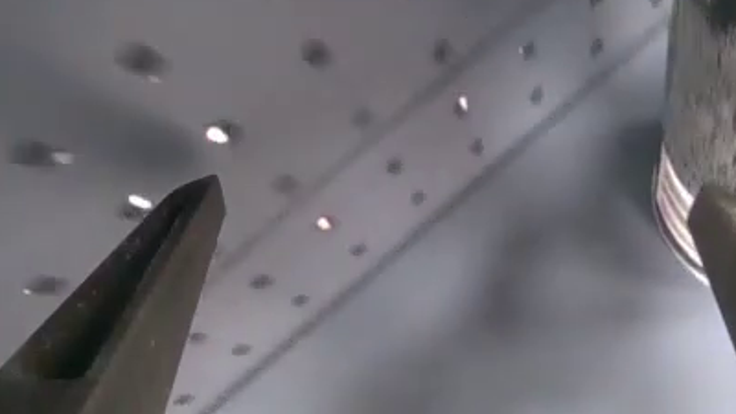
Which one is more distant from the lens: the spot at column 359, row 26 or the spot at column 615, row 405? That would be the spot at column 615, row 405.
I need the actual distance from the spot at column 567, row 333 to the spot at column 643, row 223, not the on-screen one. I get 1.6 inches.
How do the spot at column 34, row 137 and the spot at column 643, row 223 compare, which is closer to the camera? Should be the spot at column 34, row 137.
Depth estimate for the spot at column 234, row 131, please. It's about 5.2 inches away.
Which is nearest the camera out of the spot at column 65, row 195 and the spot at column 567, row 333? The spot at column 65, row 195 is closer to the camera.
